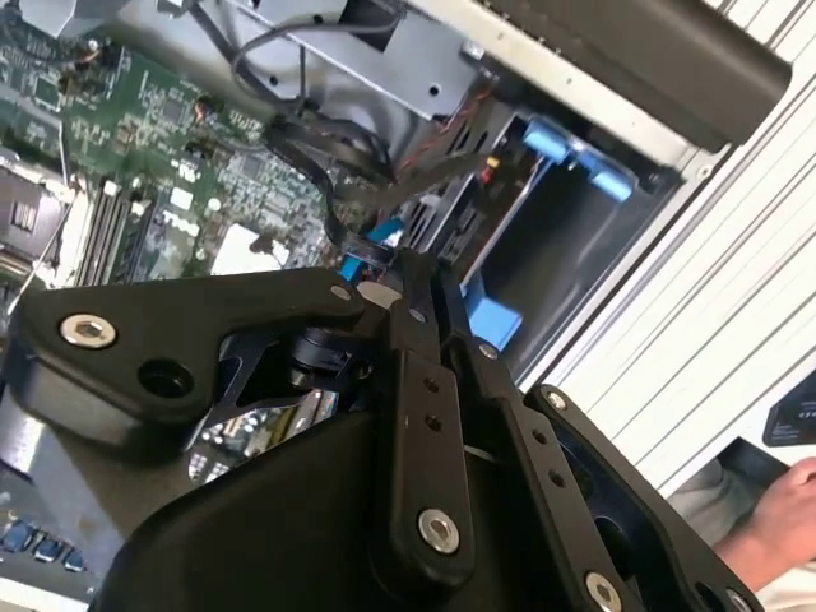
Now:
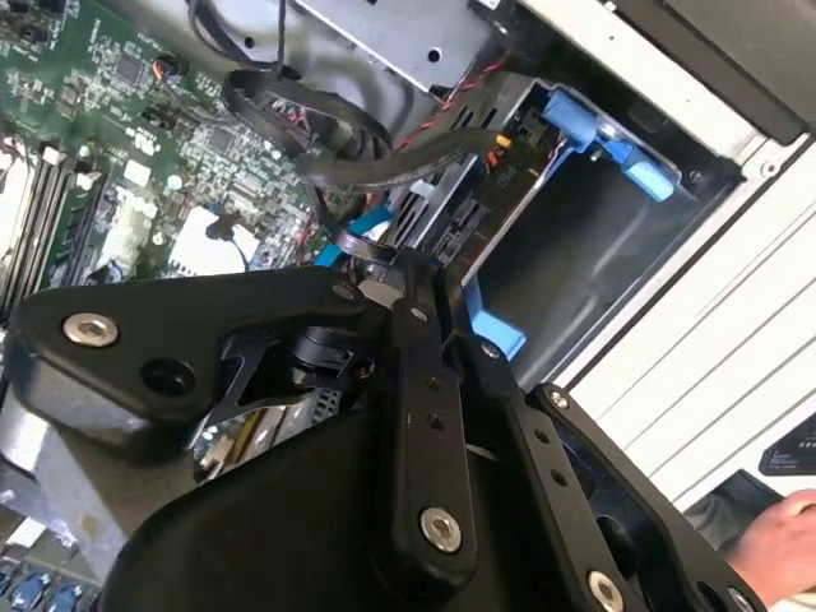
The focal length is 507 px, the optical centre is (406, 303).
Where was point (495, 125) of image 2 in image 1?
[486, 148]
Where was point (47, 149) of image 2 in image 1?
[107, 183]
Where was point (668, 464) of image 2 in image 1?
[667, 440]
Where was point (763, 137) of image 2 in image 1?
[695, 147]
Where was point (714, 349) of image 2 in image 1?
[703, 327]
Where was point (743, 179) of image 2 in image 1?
[684, 181]
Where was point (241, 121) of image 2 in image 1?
[269, 149]
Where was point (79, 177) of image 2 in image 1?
[134, 205]
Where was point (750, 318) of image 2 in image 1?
[734, 296]
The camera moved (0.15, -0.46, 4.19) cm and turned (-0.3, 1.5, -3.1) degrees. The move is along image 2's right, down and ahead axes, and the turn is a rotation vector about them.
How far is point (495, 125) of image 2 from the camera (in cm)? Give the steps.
Same point in image 1: (486, 148)
Lens distortion: small
Corrected for the turn = (486, 148) rotated by (0.3, -1.5, 3.1) degrees = (481, 150)
Shift in y = 150 − 125 = 25 px
Pixels from centre = 150 − 303 = -153 px
Depth = (focal length × move down − pixels from centre × move ahead) / shift = (507 × (-0.46) − (-153) × 4.19) / 25 = (-233.22 − (-641.07)) / 25 = 407.85 / 25 = 16.3 cm
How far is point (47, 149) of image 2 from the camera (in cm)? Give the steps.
Same point in image 1: (107, 183)
Lens distortion: small
Corrected for the turn = (107, 183) rotated by (0.3, -1.5, 3.1) degrees = (96, 162)
Shift in x = 96 − 47 = 49 px
Pixels from centre = 96 − 406 = -310 px
Depth = (focal length × move right − pixels from centre × move ahead) / shift = (507 × 0.15 − (-310) × 4.19) / 49 = (76.05 − (-1298.9)) / 49 = 1374.95 / 49 = 28.1 cm
